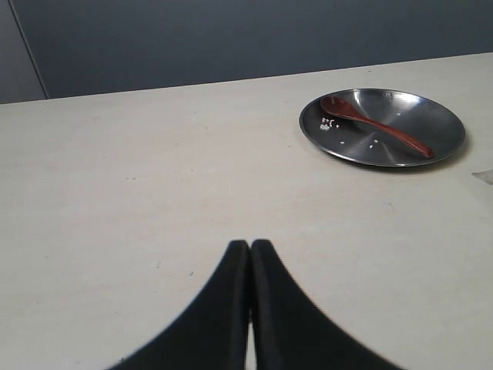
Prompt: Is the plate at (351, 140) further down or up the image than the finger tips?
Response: up

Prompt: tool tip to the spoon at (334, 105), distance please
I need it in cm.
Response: 44.3 cm

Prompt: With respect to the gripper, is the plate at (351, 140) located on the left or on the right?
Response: right

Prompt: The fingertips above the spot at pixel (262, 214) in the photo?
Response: no

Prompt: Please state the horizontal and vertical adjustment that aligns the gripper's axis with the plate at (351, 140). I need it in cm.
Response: 13.1 cm right; 6.2 cm down

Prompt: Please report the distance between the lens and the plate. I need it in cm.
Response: 47.3 cm

